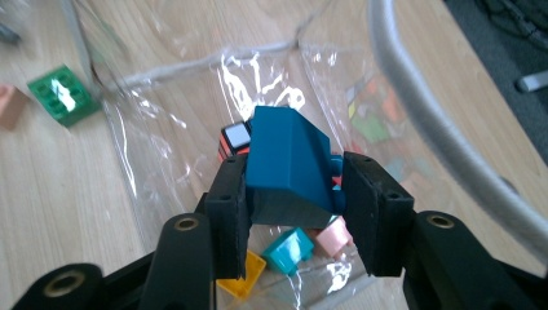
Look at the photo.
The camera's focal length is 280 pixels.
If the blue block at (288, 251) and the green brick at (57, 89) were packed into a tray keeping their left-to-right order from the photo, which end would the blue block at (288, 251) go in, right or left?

Right.

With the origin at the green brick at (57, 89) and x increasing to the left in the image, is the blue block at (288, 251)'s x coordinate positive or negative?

Negative.

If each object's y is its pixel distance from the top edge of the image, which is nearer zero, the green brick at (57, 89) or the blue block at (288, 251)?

The green brick.

